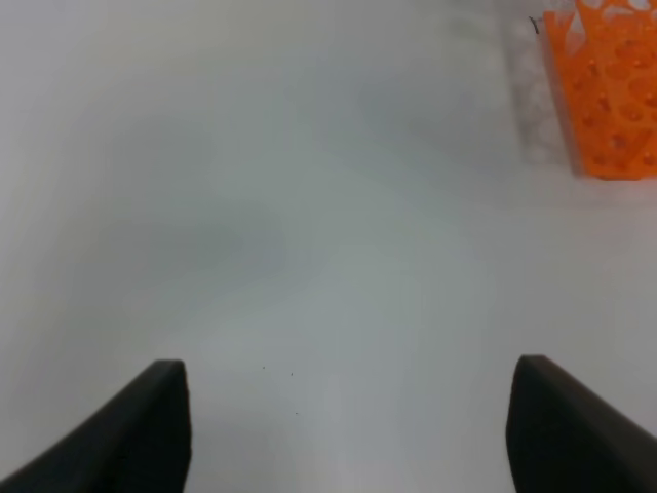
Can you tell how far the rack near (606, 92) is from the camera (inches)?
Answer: 17.0 inches or so.
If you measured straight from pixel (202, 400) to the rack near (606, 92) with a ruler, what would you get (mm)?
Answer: It's about 336 millimetres.
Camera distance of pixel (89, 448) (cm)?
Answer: It's 8.9 centimetres away.
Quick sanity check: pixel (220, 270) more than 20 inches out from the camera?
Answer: No
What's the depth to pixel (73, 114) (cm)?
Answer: Pixel (73, 114) sits about 46.5 centimetres away.
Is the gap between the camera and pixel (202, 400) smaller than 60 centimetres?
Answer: Yes
